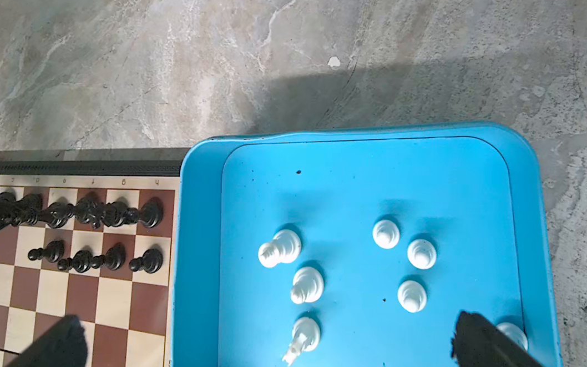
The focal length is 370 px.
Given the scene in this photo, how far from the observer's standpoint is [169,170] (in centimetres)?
27.6

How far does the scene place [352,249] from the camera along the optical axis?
0.819 feet

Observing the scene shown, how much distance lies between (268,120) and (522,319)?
0.184 m

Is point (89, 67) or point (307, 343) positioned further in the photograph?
point (89, 67)

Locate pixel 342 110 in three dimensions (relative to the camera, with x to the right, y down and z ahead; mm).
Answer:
(33, -48, 256)

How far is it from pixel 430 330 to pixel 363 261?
49 mm

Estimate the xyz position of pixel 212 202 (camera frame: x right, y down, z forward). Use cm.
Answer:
(-5.6, 1.1, 26.2)

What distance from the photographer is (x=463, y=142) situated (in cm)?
23.1

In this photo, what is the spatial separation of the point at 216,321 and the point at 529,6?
276 mm

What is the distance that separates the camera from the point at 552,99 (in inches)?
8.74

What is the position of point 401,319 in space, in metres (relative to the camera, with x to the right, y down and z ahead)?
(0.063, 0.072, 0.241)

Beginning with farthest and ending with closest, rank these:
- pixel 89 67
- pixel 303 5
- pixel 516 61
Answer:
pixel 89 67
pixel 303 5
pixel 516 61

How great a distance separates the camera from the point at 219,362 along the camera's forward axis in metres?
0.274

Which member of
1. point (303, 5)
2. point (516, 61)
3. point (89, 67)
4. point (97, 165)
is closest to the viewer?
point (516, 61)

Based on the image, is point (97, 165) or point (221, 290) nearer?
point (221, 290)

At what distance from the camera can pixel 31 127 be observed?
1.116ft

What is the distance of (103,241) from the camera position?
11.44 inches

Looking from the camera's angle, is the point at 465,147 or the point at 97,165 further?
the point at 97,165

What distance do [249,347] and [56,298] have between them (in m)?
0.162

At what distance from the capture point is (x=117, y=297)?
0.285 meters

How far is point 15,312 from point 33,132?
0.148 metres

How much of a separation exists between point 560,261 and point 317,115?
6.12 inches

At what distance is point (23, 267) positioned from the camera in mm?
314
